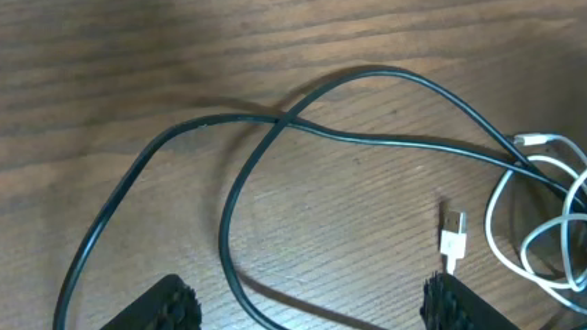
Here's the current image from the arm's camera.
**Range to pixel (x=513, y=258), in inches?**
10.7

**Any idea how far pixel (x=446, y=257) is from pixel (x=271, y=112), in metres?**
0.132

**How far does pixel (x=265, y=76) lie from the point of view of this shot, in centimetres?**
25.0

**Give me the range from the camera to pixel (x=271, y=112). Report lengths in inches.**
9.8

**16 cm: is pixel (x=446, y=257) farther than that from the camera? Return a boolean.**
True

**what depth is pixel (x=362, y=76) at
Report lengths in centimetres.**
26.2

